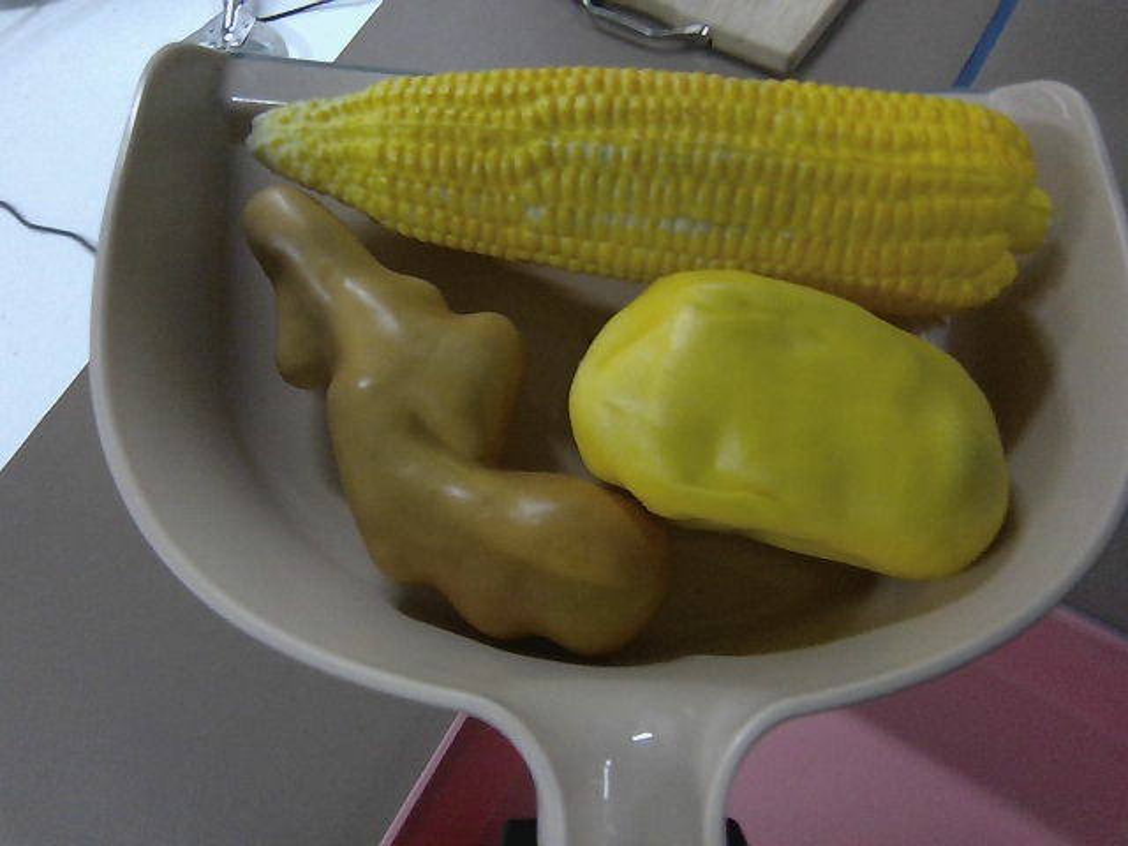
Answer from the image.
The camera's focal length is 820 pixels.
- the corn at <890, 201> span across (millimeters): 44
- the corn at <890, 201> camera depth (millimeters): 167
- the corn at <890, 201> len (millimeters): 176
